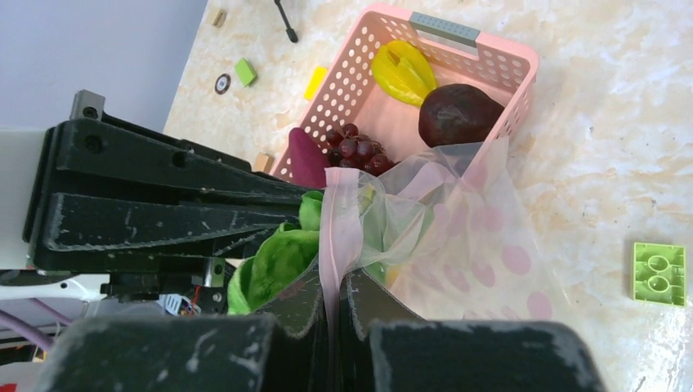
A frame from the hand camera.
[request] Roughly how much farther back than pixel (475, 314) is pixel (329, 118)?
[reply] by 8.7 centimetres
[request] Roughly how much farther back than pixel (132, 157) is pixel (460, 171)?
[reply] by 20.2 centimetres
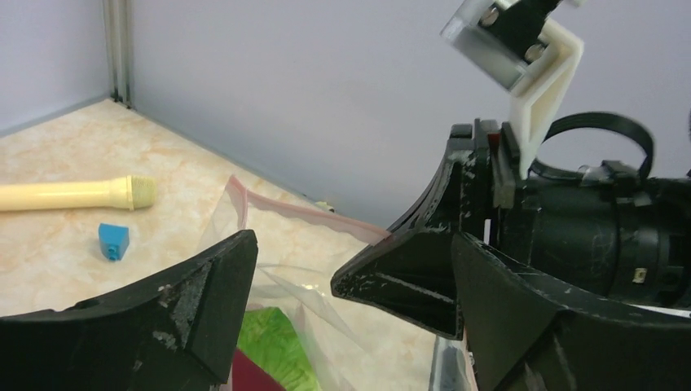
[request] Roughly how much farther back than pixel (525, 282) is pixel (278, 48)?
[reply] by 48.1 centimetres
[request] Roughly how much farther back than pixel (202, 261) is pixel (266, 362)?
[reply] by 19.7 centimetres
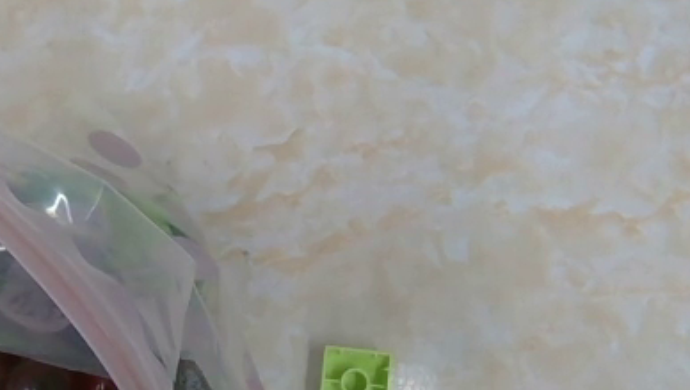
[request] Roughly how much farther back than pixel (385, 369) is pixel (596, 11)?
[reply] by 7.9 centimetres
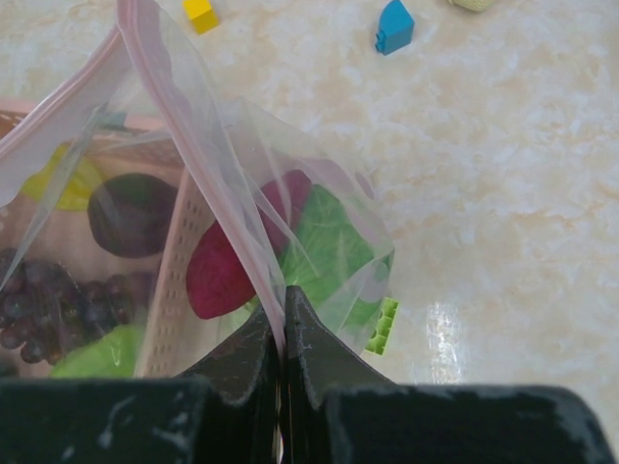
[request] Roughly how much farther back than pixel (546, 281) is pixel (324, 19)?
[reply] by 6.7 centimetres
